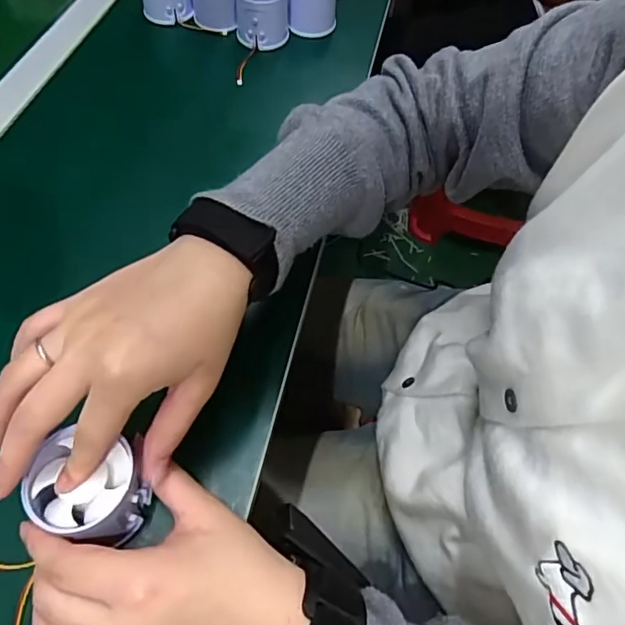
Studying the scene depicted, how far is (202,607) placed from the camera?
0.813ft

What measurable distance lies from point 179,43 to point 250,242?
0.39 metres

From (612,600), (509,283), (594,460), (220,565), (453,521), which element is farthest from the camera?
(453,521)

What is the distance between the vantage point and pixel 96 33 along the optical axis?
0.49m

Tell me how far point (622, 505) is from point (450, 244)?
45.77 inches

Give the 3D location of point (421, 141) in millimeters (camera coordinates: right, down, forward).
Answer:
(69, -111, 322)

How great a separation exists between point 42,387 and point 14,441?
0.03m

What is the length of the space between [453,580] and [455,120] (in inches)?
13.85

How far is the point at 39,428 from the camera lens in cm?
23.8

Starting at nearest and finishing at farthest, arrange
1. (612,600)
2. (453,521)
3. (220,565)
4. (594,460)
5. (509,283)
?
(612,600) → (594,460) → (220,565) → (509,283) → (453,521)

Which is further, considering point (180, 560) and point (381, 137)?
point (381, 137)

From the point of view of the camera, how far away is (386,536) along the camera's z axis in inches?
19.41

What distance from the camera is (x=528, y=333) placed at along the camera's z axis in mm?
271

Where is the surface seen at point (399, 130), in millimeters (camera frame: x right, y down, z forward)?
(55, -116, 317)

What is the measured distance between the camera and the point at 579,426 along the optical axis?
24.5 cm

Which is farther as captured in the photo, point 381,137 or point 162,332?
point 381,137

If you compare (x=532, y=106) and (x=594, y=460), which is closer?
(x=594, y=460)

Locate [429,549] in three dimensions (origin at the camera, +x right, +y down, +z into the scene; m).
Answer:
(0.095, 0.187, 0.450)

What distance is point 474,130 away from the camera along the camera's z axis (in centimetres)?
30.4

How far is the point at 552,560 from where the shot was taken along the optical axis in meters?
0.24

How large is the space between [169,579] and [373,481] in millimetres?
307

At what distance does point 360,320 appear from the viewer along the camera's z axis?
0.61m

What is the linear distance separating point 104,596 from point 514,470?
202 millimetres
